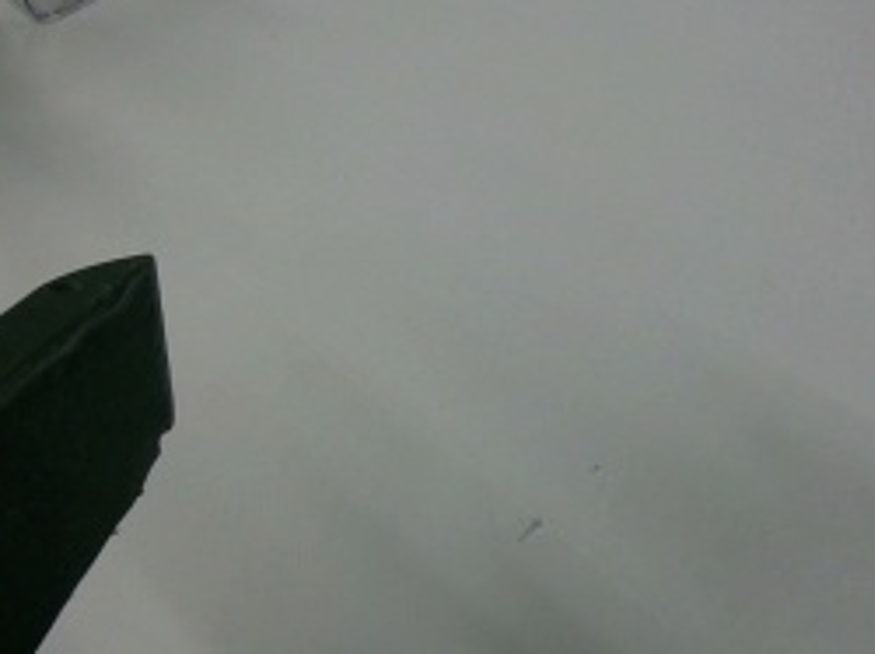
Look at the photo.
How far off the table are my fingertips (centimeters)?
6.9

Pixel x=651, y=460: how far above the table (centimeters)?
0.0

